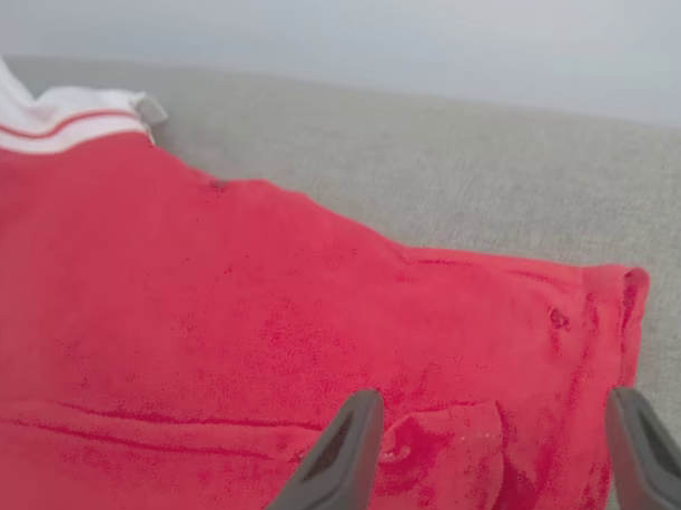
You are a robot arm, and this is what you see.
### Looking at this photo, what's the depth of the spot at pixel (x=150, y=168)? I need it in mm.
315 mm

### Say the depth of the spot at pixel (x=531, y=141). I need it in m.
0.298 m

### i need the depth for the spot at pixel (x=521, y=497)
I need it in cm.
16.9 cm

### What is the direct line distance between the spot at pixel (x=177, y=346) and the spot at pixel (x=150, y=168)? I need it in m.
0.114 m

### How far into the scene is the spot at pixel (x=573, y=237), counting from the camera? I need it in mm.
241 mm

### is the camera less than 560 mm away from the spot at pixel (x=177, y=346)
yep

